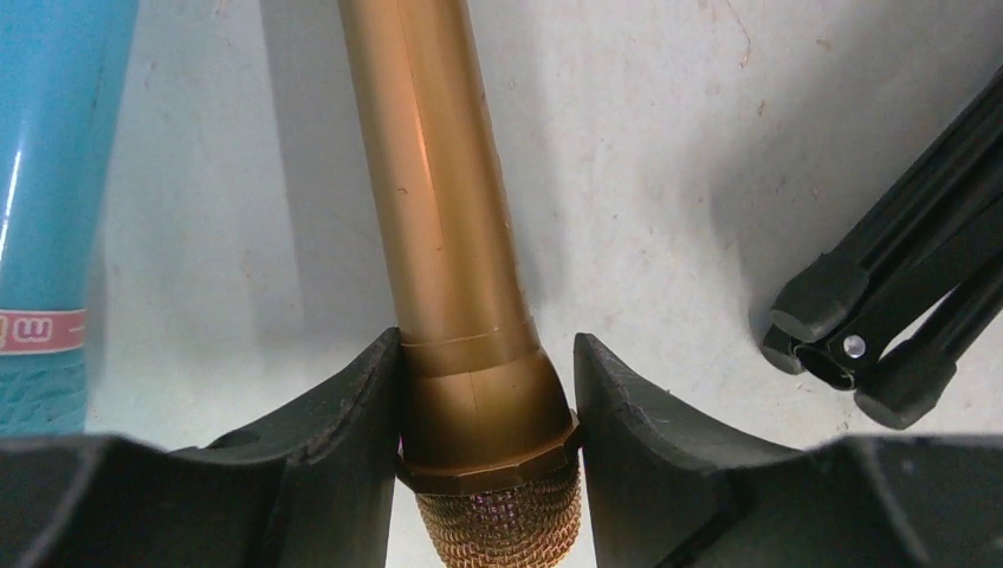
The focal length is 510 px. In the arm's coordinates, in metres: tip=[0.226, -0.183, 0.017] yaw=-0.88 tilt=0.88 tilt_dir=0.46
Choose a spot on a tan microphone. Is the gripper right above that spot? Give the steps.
Tan microphone: at (489, 423)
Going straight down, the gripper lands at: (498, 346)
Gap right in the image ≈ -0.011 m
Gap up in the image ≈ -0.013 m
Image right, in the arm's axes = (cos(yaw), sin(yaw)) = (cos(-0.88), sin(-0.88)) = (0.637, -0.771)
Image up, in the arm's axes = (-sin(yaw), cos(yaw)) = (0.771, 0.637)
Move = gap right × image right + gap up × image up = -0.011 × (0.637, -0.771) + (-0.013) × (0.771, 0.637) = (-0.017, 0.000) m
Goal = tip + move = (0.226, -0.183) + (-0.017, 0.000) = (0.209, -0.183) m
Length of the move = √((-0.017)² + 0.000²) = 0.017 m
Lined up (within 0.02 m)? 0.017 < 0.02, so yes
